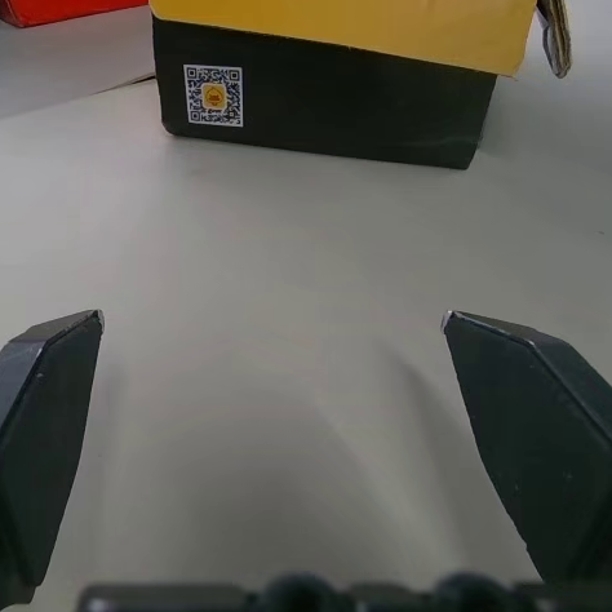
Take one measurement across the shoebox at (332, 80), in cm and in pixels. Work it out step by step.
Real size ≈ 13.0 cm
Edges: (158, 80), (496, 80)
Size in the image = 496 - 158 = 338 px
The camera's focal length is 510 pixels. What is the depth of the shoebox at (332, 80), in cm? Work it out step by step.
Distance from the camera = focal length · real size / size in the image = 510 · 13.0 / 338 = 19.6 cm
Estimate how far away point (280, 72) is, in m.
0.20
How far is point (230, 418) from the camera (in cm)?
12.1
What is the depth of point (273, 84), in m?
0.20
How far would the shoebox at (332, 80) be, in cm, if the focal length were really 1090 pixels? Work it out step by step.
Distance from the camera = focal length · real size / size in the image = 1090 · 13.0 / 338 = 41.9 cm
